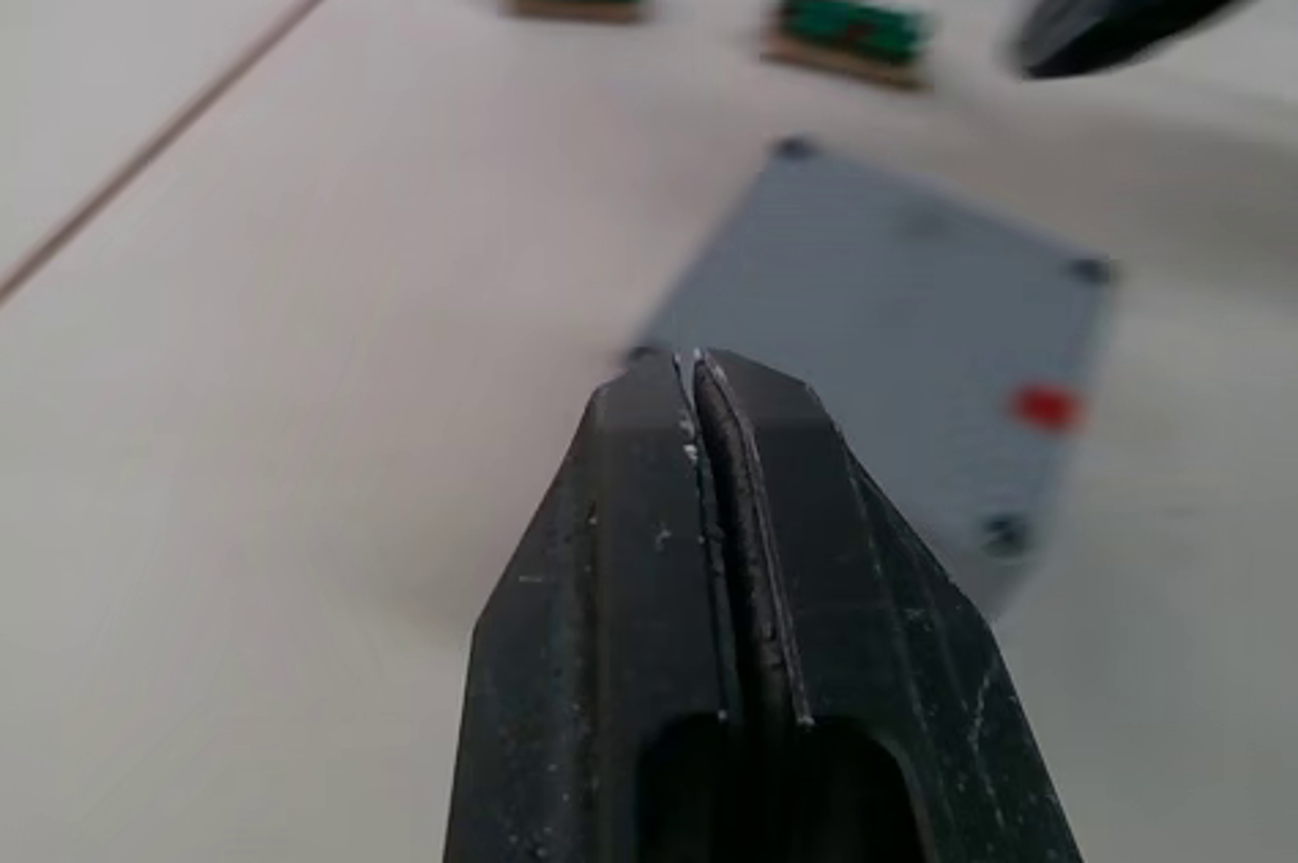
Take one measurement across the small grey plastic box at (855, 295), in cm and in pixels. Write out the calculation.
True size ≈ 7.1 cm
Opposite edges: (738, 210), (1067, 451)
Size in the image = √((1067 - 738)² + (451 - 210)²) = 408 px
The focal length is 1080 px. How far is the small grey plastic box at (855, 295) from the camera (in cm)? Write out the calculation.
Distance from the camera = focal length · true size / size in the image = 1080 · 7.1 / 408 = 18.8 cm
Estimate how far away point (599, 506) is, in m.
0.070
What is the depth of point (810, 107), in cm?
32.0
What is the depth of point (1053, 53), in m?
0.242
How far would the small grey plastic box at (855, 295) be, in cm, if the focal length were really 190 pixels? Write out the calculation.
Distance from the camera = focal length · true size / size in the image = 190 · 7.1 / 408 = 3.3 cm
